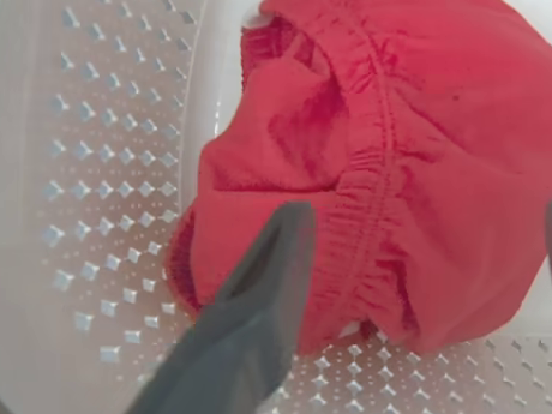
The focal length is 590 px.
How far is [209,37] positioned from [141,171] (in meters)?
0.072

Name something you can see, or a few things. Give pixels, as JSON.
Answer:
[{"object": "garment", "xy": [421, 117]}]

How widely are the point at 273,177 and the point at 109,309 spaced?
0.067 m

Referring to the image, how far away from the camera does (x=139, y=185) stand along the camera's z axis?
0.232m

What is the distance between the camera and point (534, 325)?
0.275 meters

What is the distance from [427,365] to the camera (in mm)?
241

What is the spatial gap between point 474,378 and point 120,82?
0.173 metres

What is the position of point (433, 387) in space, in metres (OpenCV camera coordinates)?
(0.059, 0.069, 0.222)

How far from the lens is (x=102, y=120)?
0.211 metres

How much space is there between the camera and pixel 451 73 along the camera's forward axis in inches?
8.48

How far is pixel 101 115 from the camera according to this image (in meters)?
0.210

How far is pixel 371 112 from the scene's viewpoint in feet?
0.683

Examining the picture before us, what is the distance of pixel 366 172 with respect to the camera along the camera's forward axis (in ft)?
0.663

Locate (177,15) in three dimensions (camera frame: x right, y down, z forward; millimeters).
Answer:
(-36, -73, 238)
